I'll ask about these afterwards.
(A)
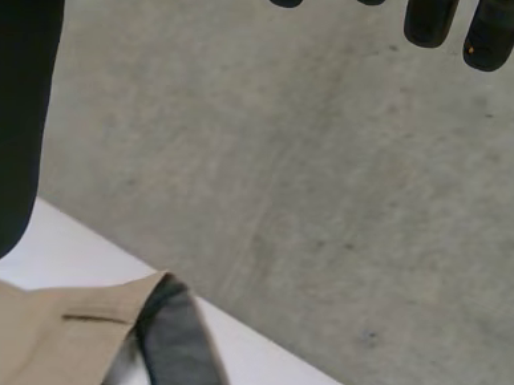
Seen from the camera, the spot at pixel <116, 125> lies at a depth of 822 millimetres.
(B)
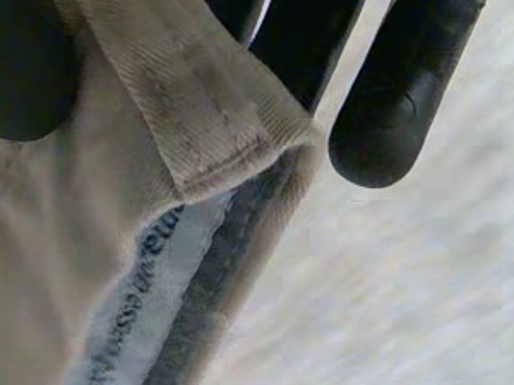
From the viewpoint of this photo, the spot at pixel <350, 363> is 677 millimetres away.
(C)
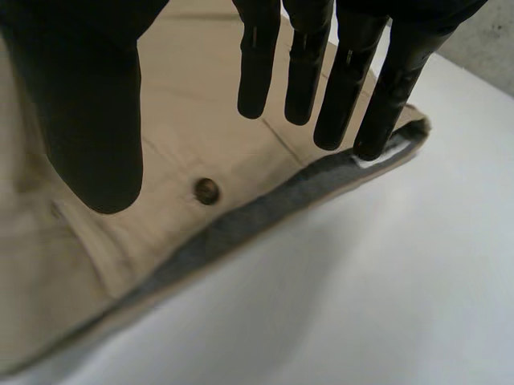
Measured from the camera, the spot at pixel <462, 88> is 505 millimetres away.
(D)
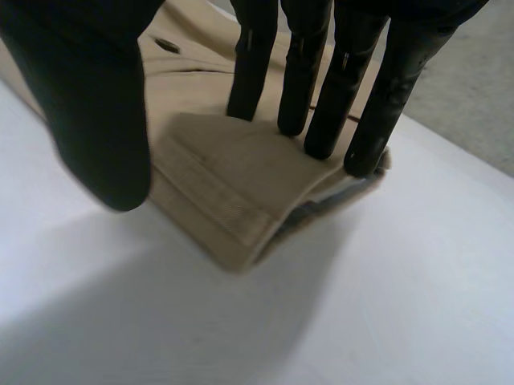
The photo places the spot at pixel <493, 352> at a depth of 144 millimetres.
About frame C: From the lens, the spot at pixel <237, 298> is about 181 millimetres away.
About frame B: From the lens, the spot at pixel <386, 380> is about 667 millimetres away.
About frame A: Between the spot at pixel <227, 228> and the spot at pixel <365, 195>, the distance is 202 millimetres.
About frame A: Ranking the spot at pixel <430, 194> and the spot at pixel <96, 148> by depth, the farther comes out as the spot at pixel <96, 148>.
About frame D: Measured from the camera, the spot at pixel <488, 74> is 478 millimetres away.
